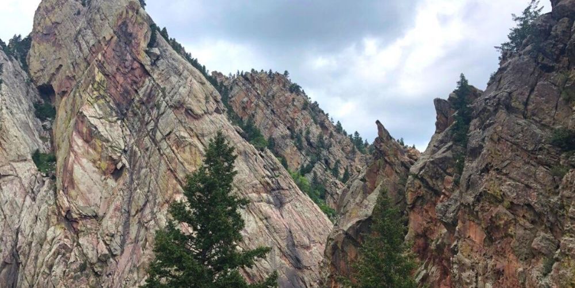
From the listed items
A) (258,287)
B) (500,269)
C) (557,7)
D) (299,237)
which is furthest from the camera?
(299,237)

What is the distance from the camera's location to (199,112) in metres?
56.8

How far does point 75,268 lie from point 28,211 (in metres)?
11.7

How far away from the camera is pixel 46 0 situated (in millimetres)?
71188

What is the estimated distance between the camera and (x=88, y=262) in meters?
44.8

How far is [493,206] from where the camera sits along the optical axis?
1035 inches

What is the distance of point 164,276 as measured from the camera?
18.2 m

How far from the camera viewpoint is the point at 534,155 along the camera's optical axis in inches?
1032

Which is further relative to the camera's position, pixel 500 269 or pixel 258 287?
pixel 500 269

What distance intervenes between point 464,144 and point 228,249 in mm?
24572

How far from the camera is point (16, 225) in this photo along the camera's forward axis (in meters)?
49.1

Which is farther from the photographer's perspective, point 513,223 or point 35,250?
point 35,250

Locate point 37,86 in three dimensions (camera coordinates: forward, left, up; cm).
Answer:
(6812, 4075, 943)

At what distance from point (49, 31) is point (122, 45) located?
17260 millimetres

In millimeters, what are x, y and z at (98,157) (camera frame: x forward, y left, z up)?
(52375, 23757, -1694)

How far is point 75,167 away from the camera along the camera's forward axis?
5103 centimetres

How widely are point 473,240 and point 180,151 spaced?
3607 centimetres

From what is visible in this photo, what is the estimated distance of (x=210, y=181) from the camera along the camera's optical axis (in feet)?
66.6

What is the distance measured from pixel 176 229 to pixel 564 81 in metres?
26.3

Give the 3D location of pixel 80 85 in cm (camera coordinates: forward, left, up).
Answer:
(5919, 2937, 827)

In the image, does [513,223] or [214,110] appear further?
[214,110]

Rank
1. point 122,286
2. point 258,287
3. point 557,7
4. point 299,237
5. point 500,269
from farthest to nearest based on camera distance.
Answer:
point 299,237 > point 122,286 > point 557,7 > point 500,269 > point 258,287

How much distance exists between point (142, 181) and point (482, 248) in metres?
38.4
